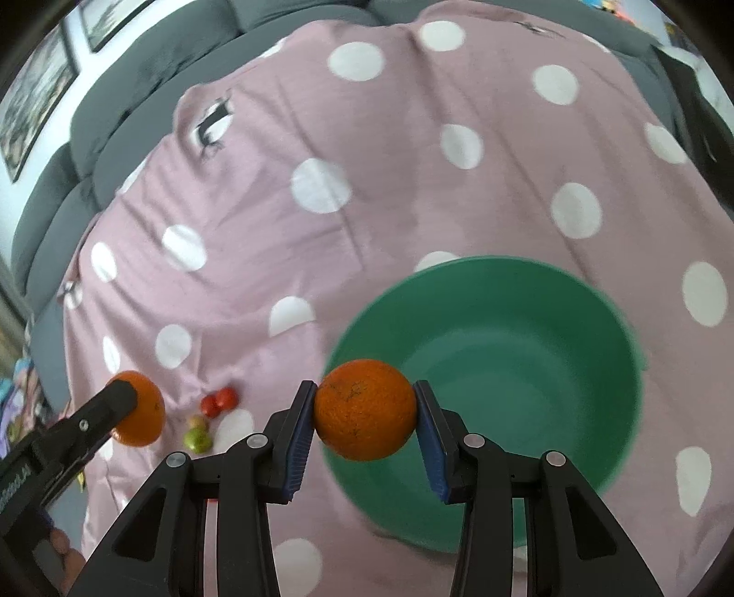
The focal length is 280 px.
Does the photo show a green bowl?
yep
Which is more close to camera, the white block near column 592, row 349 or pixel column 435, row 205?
not in frame
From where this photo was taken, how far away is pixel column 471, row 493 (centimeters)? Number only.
6.2
